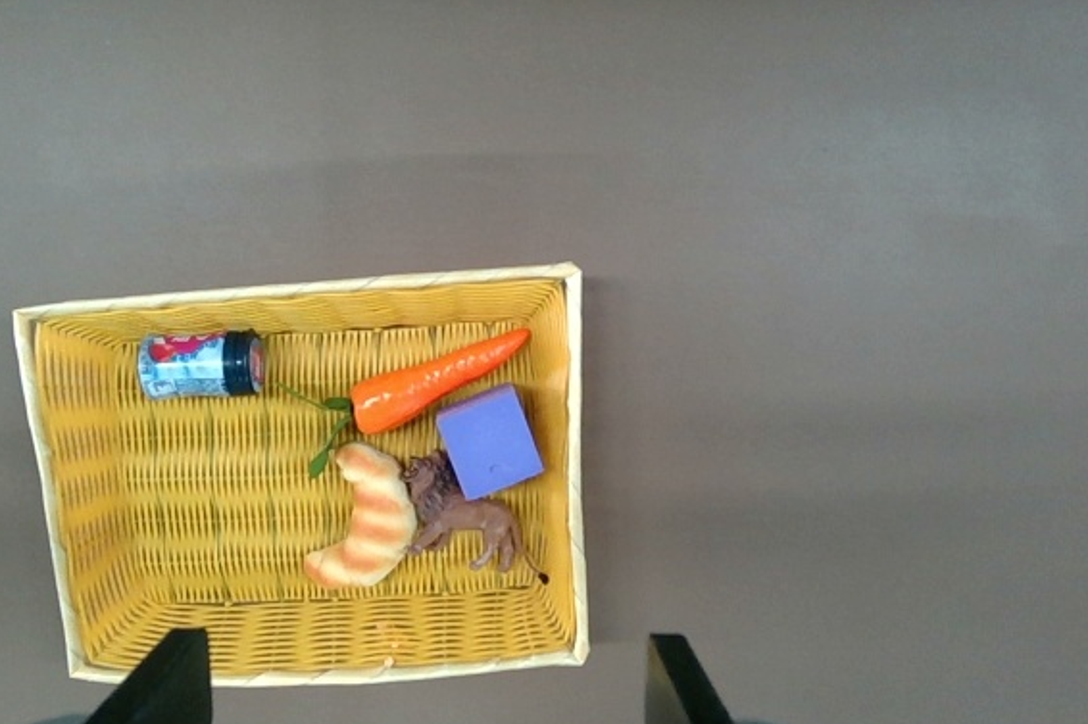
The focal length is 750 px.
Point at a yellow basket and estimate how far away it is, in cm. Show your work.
Location: (187, 511)
Opposite edges: (45, 505), (580, 464)
Span in pixels = √((580 − 45)² + (505 − 464)²) = 537 px
Actual span ≈ 38.6 cm
Distance = focal length × actual span ÷ span in pixels = 750 × 38.6 ÷ 537 = 53.9 cm
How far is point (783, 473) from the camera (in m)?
0.588
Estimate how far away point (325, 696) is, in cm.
61.3
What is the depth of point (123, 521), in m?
0.589
